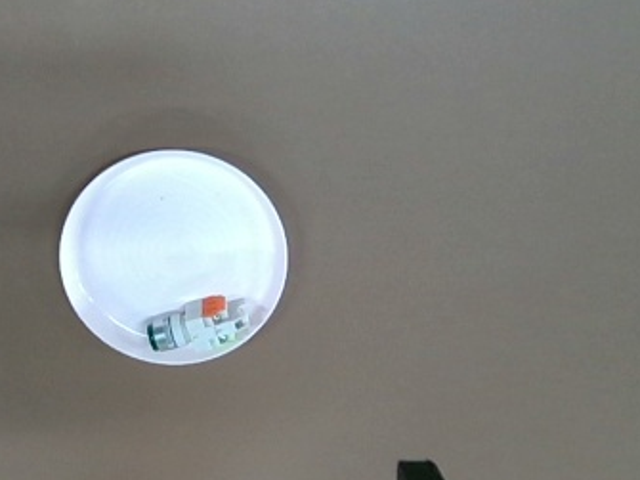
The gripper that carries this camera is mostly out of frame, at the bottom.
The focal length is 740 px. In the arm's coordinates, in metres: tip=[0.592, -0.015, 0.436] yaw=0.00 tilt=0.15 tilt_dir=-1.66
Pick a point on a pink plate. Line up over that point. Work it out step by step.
Pink plate: pixel (169, 236)
Spot straight below the gripper: (215, 138)
Gap right in the picture ~ -0.039 m
Gap up in the picture ~ -0.080 m
Picture right, in the arm's axes = (cos(yaw), sin(yaw)) = (cos(0.00), sin(0.00)) = (1.000, 0.000)
Picture up, in the arm's axes = (-sin(yaw), cos(yaw)) = (0.000, 1.000)
Move = gap right * picture right + gap up * picture up = -0.039 * (1.000, 0.000) + (-0.080) * (0.000, 1.000) = (-0.039, -0.080) m
Target = tip + move = (0.592, -0.015) + (-0.039, -0.080) = (0.553, -0.095) m
Length of the move = sqrt((-0.039)**2 + (-0.080)**2) = 0.089 m
Already lined up (within 0.02 m)? 0.089 >= 0.02, so no
